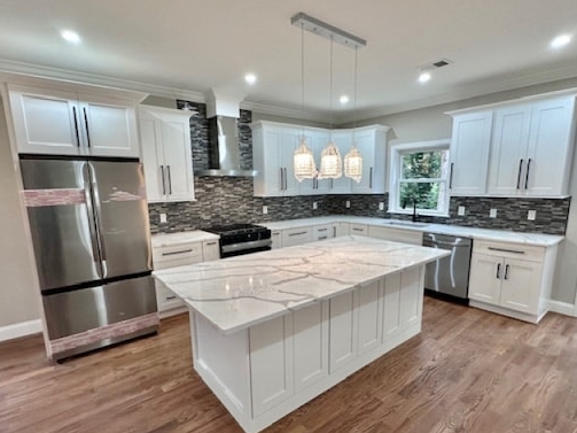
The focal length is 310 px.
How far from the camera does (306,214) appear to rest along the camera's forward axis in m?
5.76

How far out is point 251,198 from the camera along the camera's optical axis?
16.2 feet

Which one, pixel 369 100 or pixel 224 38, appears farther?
pixel 369 100

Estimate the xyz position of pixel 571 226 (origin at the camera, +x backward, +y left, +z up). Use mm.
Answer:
(-3500, -3216, -128)

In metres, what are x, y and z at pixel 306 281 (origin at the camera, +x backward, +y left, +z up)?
(-2.10, -0.13, -0.45)

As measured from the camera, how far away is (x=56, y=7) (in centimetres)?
217

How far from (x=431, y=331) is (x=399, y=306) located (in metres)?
0.67

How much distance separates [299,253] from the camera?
2.91 metres

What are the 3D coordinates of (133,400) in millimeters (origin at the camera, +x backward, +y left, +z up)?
(-2216, 1147, -1366)

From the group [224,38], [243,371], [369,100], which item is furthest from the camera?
[369,100]

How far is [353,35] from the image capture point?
2.64 m

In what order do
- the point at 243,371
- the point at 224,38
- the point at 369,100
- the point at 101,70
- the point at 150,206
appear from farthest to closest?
the point at 369,100 > the point at 150,206 > the point at 101,70 > the point at 224,38 > the point at 243,371

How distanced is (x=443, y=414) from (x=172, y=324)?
279cm

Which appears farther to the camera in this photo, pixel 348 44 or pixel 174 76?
pixel 174 76

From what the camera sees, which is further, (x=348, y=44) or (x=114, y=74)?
(x=114, y=74)

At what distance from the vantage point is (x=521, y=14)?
2309 mm

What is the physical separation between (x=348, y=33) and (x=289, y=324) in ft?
7.56

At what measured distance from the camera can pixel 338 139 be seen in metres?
5.50

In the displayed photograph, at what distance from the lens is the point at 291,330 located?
2005 millimetres

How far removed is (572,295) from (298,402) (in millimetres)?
3529

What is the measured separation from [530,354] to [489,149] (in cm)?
235

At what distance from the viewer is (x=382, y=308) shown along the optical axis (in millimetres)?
2684

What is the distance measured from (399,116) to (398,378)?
4039mm
